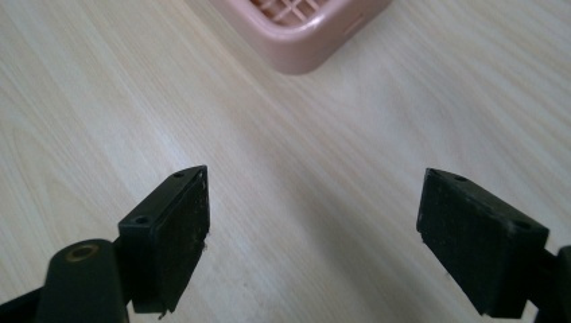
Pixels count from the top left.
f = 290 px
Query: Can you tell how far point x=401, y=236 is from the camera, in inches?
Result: 5.6 inches
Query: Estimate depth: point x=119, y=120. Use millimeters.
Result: 174 millimeters
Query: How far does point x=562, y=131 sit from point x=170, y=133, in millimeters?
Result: 200 millimeters
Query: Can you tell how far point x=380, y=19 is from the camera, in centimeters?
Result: 15.9 centimeters
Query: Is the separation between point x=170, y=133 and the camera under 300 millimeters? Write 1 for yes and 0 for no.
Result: 1
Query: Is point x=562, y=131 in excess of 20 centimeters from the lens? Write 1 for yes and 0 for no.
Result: 0
